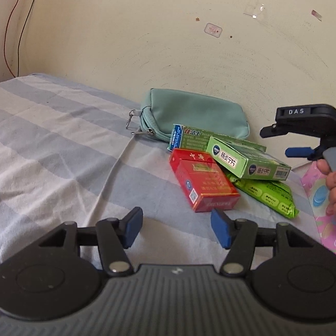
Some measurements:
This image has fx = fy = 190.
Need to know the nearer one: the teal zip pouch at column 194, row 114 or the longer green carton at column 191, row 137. The longer green carton
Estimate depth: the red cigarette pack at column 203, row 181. 0.204 meters
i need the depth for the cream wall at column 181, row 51 0.350 meters
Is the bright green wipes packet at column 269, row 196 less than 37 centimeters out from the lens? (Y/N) Y
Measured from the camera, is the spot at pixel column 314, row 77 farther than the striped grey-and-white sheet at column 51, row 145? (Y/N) Y
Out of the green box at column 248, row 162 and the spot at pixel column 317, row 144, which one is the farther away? The spot at pixel column 317, row 144
